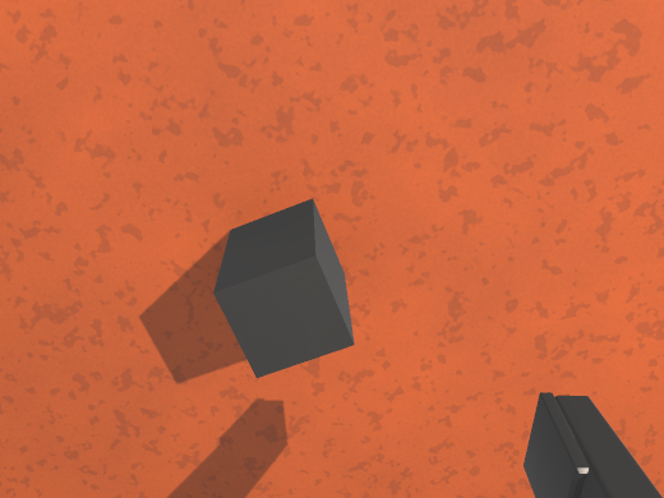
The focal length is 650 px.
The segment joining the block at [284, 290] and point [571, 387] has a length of 95 mm.
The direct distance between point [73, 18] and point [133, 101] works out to 21 mm.
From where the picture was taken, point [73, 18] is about 135 mm away.
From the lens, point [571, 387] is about 179 mm away.
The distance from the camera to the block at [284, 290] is 126 mm.
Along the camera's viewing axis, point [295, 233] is 138 mm out.
